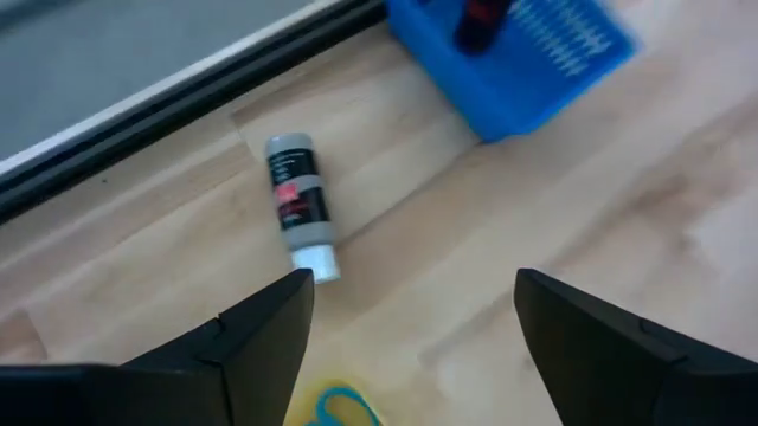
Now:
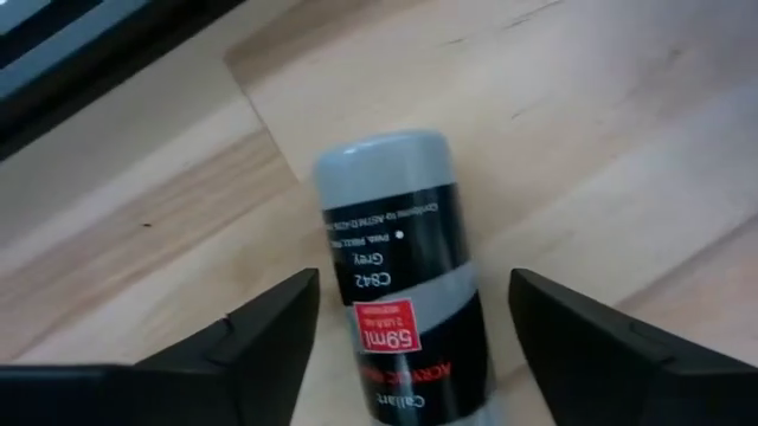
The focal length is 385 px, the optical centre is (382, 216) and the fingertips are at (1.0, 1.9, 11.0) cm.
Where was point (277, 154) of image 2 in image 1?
[245, 154]
